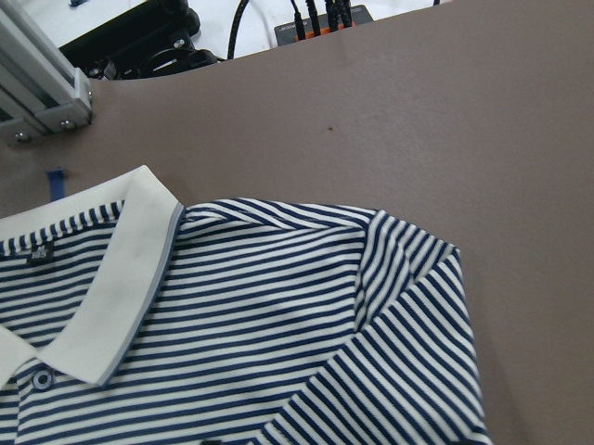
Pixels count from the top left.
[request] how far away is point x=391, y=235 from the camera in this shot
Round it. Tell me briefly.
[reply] Roughly 24 cm.
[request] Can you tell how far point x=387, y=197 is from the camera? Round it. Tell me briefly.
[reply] Roughly 26 cm.
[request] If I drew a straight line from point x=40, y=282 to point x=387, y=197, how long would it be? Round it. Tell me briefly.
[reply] Approximately 22 cm.
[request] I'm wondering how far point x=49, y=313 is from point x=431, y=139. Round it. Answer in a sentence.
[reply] The distance is about 25 cm.
